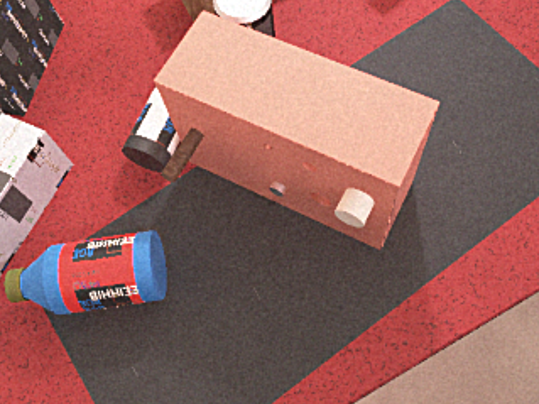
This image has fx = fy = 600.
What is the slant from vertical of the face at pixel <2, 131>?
roughly 90°
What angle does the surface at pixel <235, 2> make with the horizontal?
roughly 0°
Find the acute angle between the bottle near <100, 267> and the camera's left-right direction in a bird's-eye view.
roughly 7°
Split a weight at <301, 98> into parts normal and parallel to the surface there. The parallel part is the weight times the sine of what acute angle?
roughly 0°
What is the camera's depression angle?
roughly 67°
